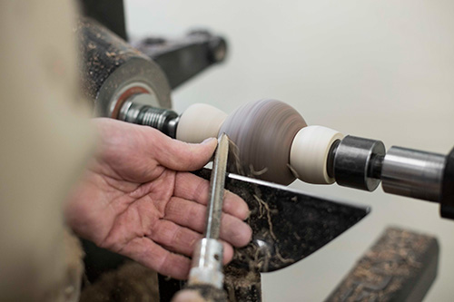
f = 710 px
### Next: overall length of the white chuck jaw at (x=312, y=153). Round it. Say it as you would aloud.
six centimetres

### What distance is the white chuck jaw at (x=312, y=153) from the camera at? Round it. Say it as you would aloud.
seventy-nine centimetres

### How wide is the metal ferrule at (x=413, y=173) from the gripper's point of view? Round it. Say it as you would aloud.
five centimetres

